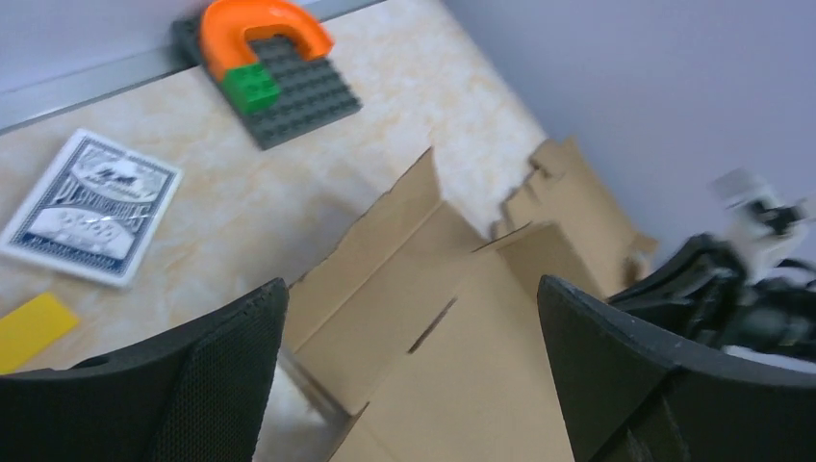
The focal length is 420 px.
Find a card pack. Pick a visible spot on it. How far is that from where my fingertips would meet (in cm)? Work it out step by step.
Where the fingertips would meet: pixel (414, 285), depth ≈ 14.9 cm
Card pack: pixel (91, 207), depth ≈ 25.2 cm
Ahead = object depth − fingertip depth = 25.2 − 14.9 = 10.3 cm
Right of the fingertips ≈ -19.8 cm
Down from the fingertips ≈ -3.4 cm
Total distance = √(ahead² + right² + down²) = √(10.3² + (-19.8)² + (-3.4)²) = 22.6 cm
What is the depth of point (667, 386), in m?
0.07
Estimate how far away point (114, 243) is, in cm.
25.2
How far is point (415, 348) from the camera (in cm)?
36.7
